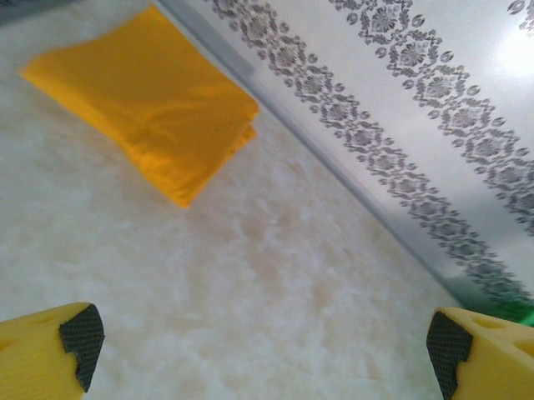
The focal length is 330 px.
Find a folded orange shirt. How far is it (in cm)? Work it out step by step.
Position in the image: (142, 108)
Opposite edges: (88, 42), (221, 166)
Size in the image = sqrt((221 - 88)**2 + (166 - 42)**2) = 182 px
Physical size ~ 20.1 cm
Distance = focal length * physical size / size in the image = 330 * 20.1 / 182 = 36.4 cm
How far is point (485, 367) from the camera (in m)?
0.072
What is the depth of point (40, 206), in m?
0.293
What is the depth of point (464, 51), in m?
0.402
